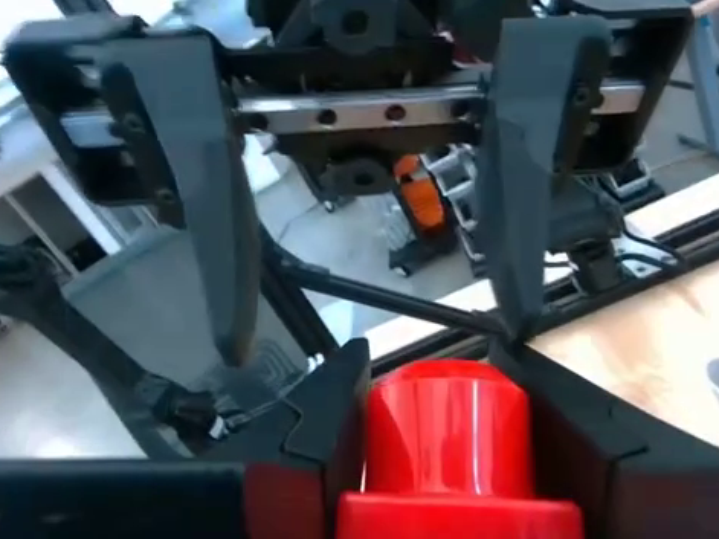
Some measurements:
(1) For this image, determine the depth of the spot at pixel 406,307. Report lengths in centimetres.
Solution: Roughly 61.3cm from the viewpoint.
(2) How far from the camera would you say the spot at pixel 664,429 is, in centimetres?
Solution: 6.2cm from the camera.
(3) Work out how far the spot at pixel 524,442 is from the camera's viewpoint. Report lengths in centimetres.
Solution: Roughly 7.6cm from the viewpoint.
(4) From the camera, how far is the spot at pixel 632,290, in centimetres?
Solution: Its depth is about 58.9cm.
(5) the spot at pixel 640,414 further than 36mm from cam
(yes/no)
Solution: yes
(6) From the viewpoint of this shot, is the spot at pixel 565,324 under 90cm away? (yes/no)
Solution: yes
